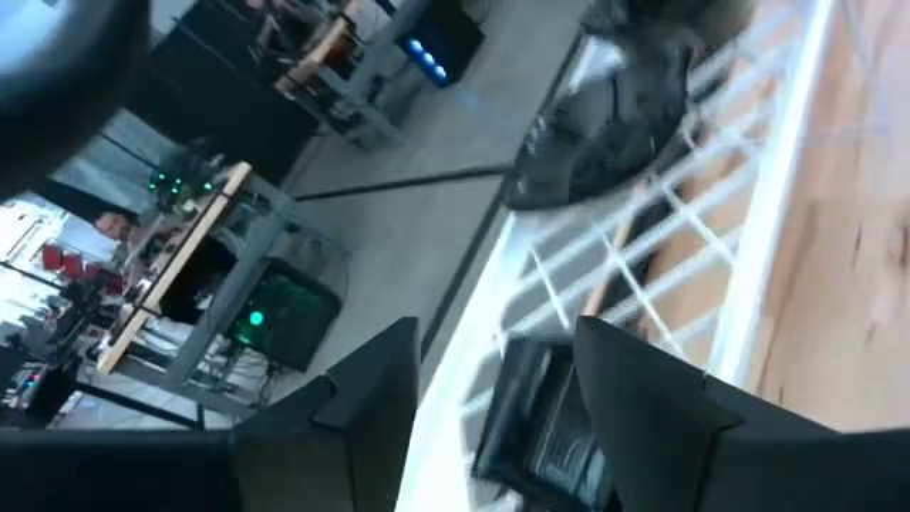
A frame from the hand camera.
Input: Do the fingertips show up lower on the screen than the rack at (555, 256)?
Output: Yes.
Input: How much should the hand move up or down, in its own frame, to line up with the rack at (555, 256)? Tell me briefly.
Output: It's 2.8 cm down.
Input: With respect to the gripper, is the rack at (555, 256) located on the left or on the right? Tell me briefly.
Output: My answer: right.
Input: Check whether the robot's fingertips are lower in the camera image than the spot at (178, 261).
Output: Yes.
